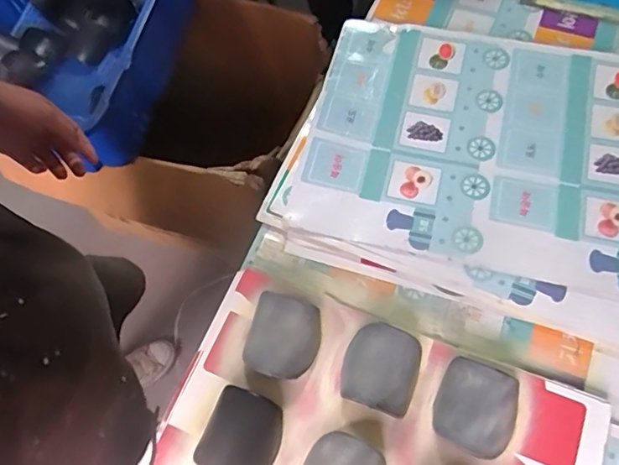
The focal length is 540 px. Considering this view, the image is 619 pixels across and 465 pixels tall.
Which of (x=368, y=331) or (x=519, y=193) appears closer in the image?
(x=368, y=331)

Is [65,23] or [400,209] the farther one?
[65,23]

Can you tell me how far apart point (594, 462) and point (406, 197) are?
0.384 meters

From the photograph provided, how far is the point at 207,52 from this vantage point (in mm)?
1331

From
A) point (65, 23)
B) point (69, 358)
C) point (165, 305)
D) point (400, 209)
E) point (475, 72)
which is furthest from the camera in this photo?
point (165, 305)

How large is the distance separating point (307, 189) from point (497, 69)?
360 millimetres

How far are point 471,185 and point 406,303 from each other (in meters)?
0.197

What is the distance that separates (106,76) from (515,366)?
0.942m

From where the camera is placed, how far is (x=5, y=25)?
3.965 feet

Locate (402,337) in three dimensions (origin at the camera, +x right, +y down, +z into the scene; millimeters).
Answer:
(105, 119, 607)

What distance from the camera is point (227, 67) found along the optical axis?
1.324 m

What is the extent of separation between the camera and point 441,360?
64.0 cm

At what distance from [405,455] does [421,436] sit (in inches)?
1.06

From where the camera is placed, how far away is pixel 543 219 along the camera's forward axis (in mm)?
724

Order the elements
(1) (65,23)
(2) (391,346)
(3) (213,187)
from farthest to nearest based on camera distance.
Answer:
(1) (65,23) > (3) (213,187) > (2) (391,346)

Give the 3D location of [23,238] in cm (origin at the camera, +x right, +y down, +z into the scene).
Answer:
(-26.0, 0.6, 48.8)

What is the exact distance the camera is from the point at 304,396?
2.041 feet

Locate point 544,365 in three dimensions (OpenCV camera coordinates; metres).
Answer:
(0.282, 0.160, 0.643)

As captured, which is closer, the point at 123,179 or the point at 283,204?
the point at 283,204

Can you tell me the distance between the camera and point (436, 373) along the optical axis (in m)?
0.630

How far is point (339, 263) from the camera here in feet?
2.363

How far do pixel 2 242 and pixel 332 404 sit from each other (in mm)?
384

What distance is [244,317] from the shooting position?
0.684 meters
